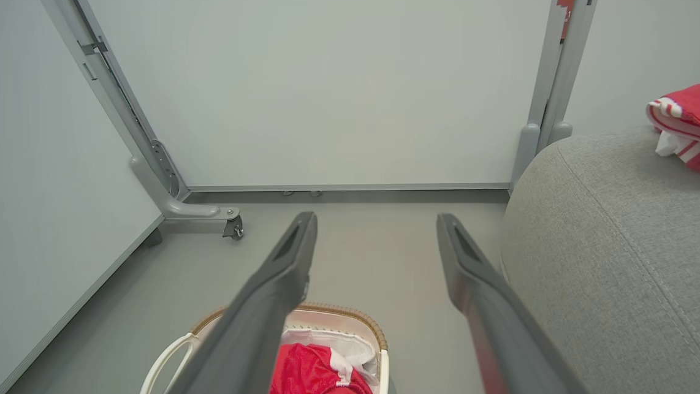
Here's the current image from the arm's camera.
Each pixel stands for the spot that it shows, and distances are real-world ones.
distance point [615, 106] to point [554, 329]	59.8 cm
point [600, 310] camera depth	24.8 cm
Euclidean point [239, 3]–point [400, 268]	68.6 cm
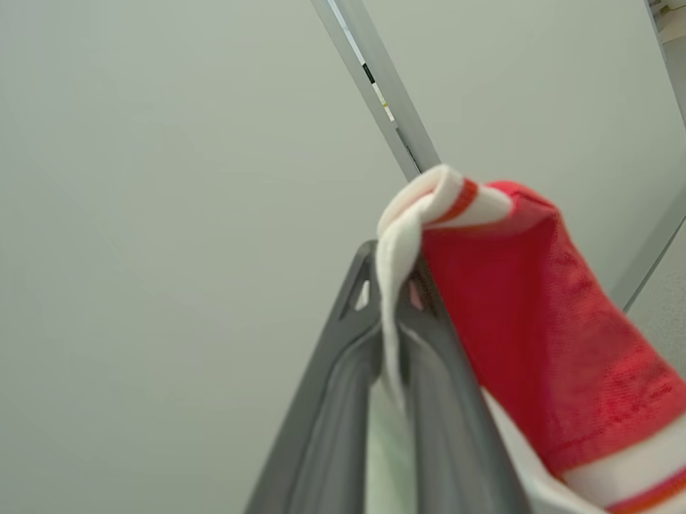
distance point [253, 348] to point [238, 393]	6.7 cm
point [238, 393] camera depth	62.6 cm
Euclidean point [125, 130]–point [188, 228]	13.9 cm
